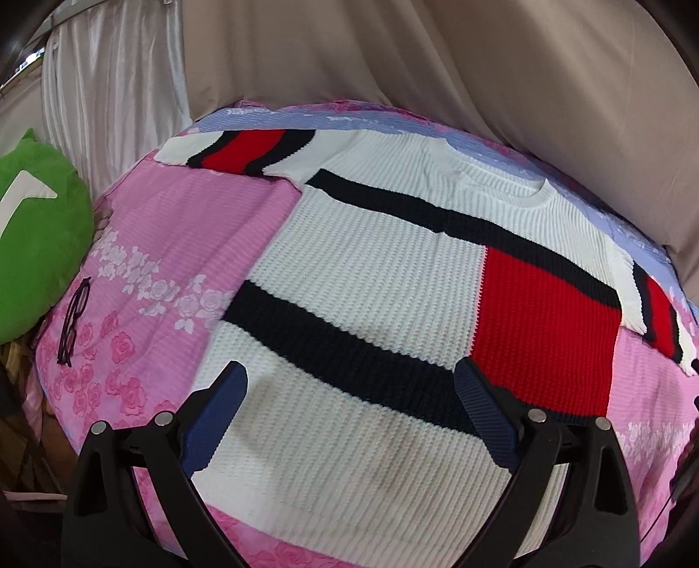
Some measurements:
Q1. I'm checking: the surface at column 328, row 198 further than 60 centimetres from the camera? Write 1 for yes and 0 for no.
A1. 0

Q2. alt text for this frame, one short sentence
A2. A knitted sweater with colored stripes lies spread out on a floral bedsheet, seen past two gripper fingers.

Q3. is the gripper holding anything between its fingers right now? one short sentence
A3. No, the gripper fingers are open with nothing held between them.

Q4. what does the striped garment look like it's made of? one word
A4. Knit

Q5. What's the distance to the pink rose-print bed seen at column 174, row 227 from the camera position (cm)? Round it.
A5. 31 centimetres, roughly.

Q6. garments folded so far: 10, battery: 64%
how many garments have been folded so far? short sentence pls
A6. 10 garments have been folded so far.

